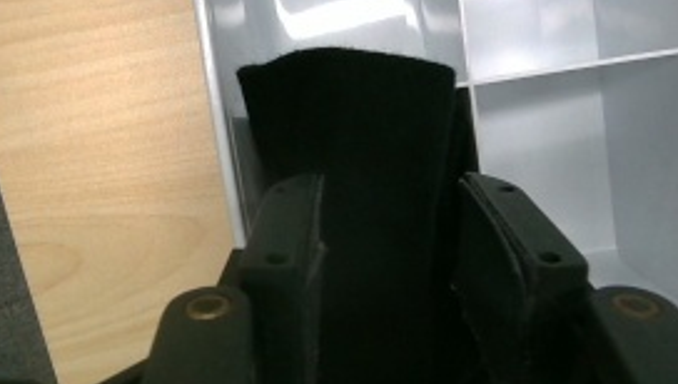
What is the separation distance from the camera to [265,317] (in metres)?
0.074

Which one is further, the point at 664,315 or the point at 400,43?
the point at 400,43

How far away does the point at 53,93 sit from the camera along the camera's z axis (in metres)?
0.193

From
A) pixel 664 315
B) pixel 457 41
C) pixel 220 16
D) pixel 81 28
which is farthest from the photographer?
pixel 81 28

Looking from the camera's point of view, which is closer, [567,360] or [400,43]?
[567,360]

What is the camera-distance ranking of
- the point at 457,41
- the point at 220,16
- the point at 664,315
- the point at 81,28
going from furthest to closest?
1. the point at 81,28
2. the point at 457,41
3. the point at 220,16
4. the point at 664,315

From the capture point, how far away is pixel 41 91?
0.633ft

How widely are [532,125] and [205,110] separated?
11.8 centimetres

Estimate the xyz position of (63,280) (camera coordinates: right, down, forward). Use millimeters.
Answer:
(-104, 33, 204)

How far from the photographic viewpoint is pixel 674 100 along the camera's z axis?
0.502 ft

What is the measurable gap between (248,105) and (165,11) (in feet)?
0.303

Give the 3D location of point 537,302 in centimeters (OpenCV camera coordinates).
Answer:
(2.8, 1.5, 7.5)

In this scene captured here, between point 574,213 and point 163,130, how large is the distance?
0.154 m

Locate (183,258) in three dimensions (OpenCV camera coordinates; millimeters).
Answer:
(-58, 25, 203)

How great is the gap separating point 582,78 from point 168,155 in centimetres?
15.2

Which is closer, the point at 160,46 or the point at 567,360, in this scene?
the point at 567,360

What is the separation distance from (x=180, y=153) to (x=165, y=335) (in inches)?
5.59

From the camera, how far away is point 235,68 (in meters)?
0.122

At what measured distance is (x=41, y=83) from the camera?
0.192 meters

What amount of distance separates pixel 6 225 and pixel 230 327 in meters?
0.935

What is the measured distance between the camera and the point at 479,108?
0.194m

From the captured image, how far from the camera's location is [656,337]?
6.4 centimetres

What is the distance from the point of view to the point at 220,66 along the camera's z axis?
12.1cm
